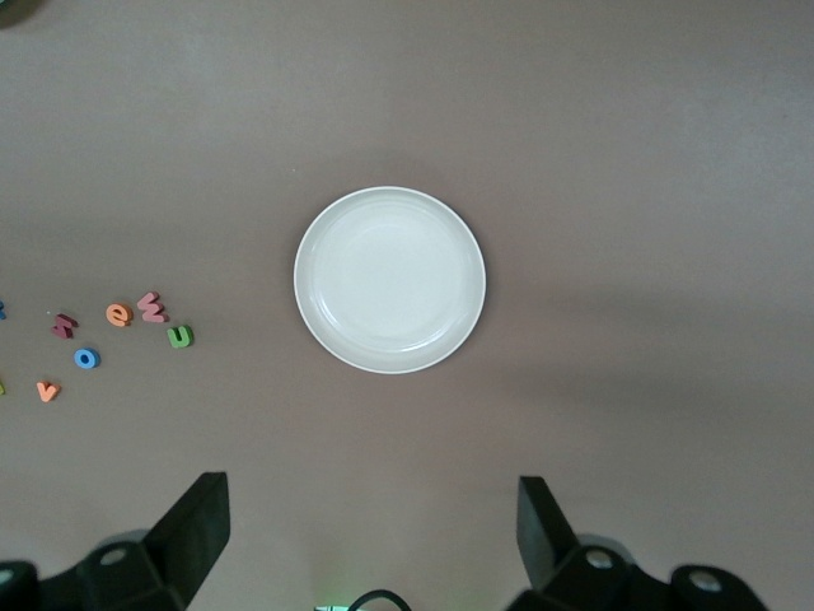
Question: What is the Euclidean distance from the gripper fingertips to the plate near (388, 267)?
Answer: 37.6 cm

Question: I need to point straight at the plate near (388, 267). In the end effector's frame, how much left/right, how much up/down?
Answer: 0.9 cm left, then 5.9 cm up

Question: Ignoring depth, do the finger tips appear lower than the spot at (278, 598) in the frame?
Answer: no

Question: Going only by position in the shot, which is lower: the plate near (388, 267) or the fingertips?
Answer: the fingertips

